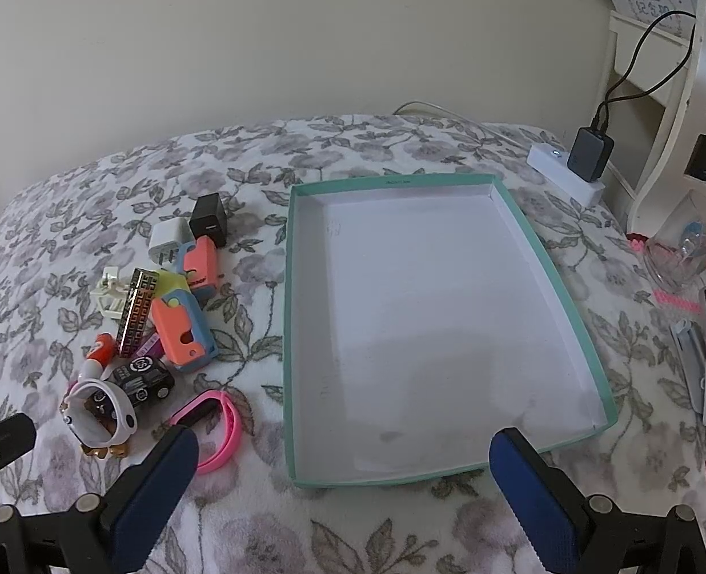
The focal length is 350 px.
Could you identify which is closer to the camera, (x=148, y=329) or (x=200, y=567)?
(x=200, y=567)

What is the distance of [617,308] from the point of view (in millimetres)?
273

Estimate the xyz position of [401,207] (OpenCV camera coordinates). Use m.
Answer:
(0.051, -0.084, 0.363)

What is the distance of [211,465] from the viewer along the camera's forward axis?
197mm

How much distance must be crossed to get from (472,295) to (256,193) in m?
0.27

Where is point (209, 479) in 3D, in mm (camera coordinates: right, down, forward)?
(-97, 129, 198)

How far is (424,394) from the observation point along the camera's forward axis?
232 mm

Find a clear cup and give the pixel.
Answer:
(686,254)

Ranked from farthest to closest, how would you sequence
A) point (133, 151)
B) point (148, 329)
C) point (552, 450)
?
point (133, 151) → point (148, 329) → point (552, 450)

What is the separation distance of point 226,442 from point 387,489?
109mm

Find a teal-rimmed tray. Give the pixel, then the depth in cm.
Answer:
[298, 323], 27.6 cm

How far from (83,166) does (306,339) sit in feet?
2.30

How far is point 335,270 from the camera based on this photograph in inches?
12.24

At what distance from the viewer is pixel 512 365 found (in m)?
0.24

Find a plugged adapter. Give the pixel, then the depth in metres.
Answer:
(586, 157), 0.345 metres

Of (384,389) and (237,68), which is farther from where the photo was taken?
(237,68)

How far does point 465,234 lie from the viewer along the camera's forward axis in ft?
1.10

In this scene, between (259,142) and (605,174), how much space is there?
1.831ft

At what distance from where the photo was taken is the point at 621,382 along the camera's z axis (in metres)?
0.23

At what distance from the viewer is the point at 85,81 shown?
17.99 inches
